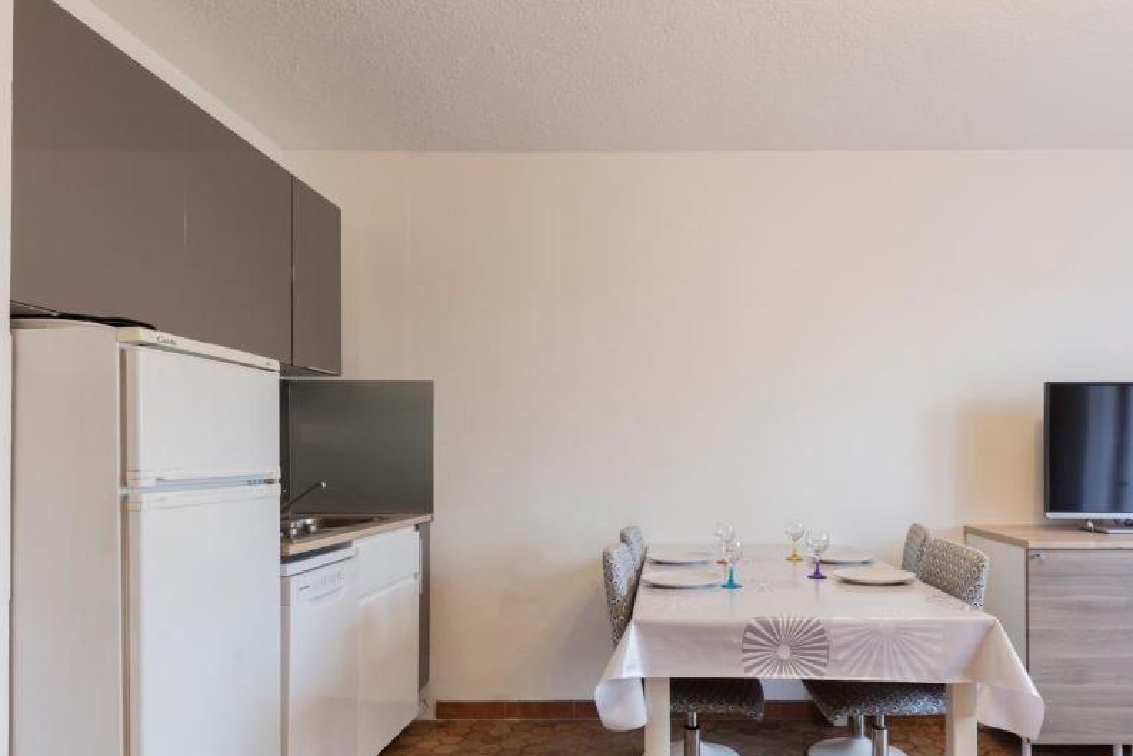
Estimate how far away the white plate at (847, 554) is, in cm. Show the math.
Endpoints: (820, 555), (873, 558)
True size ≈ 20.7 cm
Apparent size = √((873 − 820)² + (558 − 555)²) = 53 px
Focal length ≈ 660 px
Depth = focal length × true size ÷ apparent size = 660 × 20.7 ÷ 53 = 257.8 cm
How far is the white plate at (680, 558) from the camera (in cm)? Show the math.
Endpoints: (647, 555), (713, 561)
True size ≈ 25.9 cm
Apparent size = √((713 − 647)² + (561 − 555)²) = 66 px
Depth = focal length × true size ÷ apparent size = 660 × 25.9 ÷ 66 = 259.0 cm
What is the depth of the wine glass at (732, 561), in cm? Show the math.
Endpoints: (731, 533), (730, 589)
True size ≈ 21.1 cm
Apparent size = √((731 − 730)² + (589 − 533)²) = 56 px
Depth = focal length × true size ÷ apparent size = 660 × 21.1 ÷ 56 = 248.7 cm
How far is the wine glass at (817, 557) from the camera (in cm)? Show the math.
Endpoints: (818, 535), (819, 580)
True size ≈ 15.4 cm
Apparent size = √((819 − 818)² + (580 − 535)²) = 45 px
Depth = focal length × true size ÷ apparent size = 660 × 15.4 ÷ 45 = 225.9 cm
